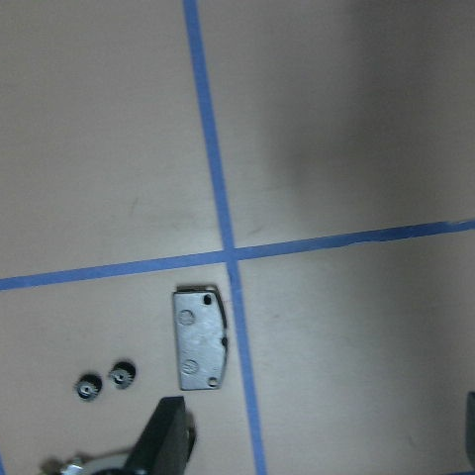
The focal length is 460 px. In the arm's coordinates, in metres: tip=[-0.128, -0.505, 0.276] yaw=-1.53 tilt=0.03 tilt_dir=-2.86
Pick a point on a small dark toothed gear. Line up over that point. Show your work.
Small dark toothed gear: pixel (123, 373)
Where the gripper would land: (302, 268)
Gap right in the picture ~ -0.157 m
Gap up in the picture ~ -0.090 m
Picture right, in the arm's axes = (cos(yaw), sin(yaw)) = (cos(-1.53), sin(-1.53)) = (0.041, -0.999)
Picture up, in the arm's axes = (-sin(yaw), cos(yaw)) = (0.999, 0.041)
Move = gap right * picture right + gap up * picture up = -0.157 * (0.041, -0.999) + (-0.090) * (0.999, 0.041) = (-0.096, 0.153) m
Target = tip + move = (-0.128, -0.505) + (-0.096, 0.153) = (-0.224, -0.352) m
Distance to move = sqrt((-0.096)**2 + 0.153**2) = 0.181 m
Already lined up (within 0.02 m)? 0.181 >= 0.02, so no
